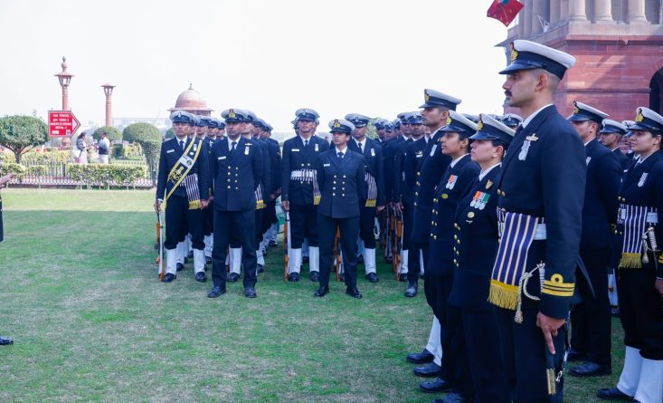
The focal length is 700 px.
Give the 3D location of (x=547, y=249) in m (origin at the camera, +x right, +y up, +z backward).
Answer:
(1.07, -0.24, -3.48)

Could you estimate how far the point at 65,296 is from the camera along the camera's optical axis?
919 cm

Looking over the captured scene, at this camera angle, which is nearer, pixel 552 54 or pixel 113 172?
pixel 552 54

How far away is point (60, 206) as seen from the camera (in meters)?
20.8

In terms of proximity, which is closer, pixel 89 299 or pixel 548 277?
pixel 548 277

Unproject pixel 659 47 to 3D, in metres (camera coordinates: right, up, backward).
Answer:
(10.54, 4.93, -22.76)

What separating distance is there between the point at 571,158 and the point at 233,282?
7656 mm

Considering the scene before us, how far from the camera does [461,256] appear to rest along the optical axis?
16.1ft

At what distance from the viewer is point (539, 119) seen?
372cm

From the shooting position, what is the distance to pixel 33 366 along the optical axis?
6.37 meters

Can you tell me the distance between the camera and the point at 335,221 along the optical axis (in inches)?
376

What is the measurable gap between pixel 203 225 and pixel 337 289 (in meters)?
2.56

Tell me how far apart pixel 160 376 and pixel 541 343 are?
3.72 meters

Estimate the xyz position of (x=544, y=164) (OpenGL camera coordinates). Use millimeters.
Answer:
(1072, 186, -3556)

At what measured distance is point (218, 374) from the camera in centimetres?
622

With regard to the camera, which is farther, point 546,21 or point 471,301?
point 546,21

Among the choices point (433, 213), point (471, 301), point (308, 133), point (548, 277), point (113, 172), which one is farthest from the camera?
point (113, 172)

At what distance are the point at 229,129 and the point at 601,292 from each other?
17.8 ft

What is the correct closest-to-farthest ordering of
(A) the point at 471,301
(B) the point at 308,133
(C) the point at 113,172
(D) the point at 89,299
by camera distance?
1. (A) the point at 471,301
2. (D) the point at 89,299
3. (B) the point at 308,133
4. (C) the point at 113,172

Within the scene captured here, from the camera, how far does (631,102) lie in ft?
74.3

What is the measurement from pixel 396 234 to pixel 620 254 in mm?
5464

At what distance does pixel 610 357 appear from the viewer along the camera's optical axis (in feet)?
21.1

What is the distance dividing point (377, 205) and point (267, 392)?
583cm
